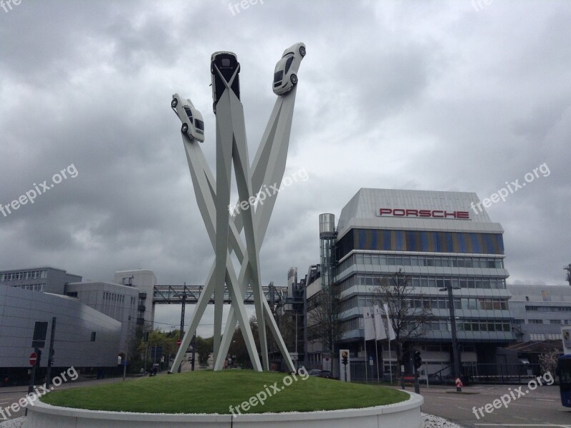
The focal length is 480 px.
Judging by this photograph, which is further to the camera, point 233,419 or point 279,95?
point 279,95

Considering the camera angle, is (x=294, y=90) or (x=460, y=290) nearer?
(x=294, y=90)

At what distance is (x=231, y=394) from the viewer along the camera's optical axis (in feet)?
49.1

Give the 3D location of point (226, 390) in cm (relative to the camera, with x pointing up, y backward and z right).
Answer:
(-566, -1548, -190)

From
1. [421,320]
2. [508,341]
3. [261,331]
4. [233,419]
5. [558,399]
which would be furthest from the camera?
[508,341]

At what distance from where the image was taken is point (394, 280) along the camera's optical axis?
55522mm

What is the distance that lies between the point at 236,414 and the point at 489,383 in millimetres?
49154

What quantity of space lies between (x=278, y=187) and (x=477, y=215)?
175 ft

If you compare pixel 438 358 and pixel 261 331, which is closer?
pixel 261 331

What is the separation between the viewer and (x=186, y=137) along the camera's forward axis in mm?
27098

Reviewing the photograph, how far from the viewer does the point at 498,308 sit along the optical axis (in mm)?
64853

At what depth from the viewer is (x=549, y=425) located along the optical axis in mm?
18836

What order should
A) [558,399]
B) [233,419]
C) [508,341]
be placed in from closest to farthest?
[233,419], [558,399], [508,341]

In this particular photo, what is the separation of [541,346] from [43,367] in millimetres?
60035

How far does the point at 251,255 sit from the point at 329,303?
42597 mm

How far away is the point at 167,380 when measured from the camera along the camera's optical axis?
17.9 m

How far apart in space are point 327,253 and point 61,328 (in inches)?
1512

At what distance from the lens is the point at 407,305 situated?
197ft

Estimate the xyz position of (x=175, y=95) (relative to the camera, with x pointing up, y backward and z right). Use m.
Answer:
(6.95, -28.30, -6.42)

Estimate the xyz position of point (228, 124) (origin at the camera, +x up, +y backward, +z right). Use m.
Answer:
(3.55, -19.20, -2.28)

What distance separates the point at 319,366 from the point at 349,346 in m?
11.8

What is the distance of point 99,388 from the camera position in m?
17.6

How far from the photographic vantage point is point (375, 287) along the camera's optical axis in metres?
62.7
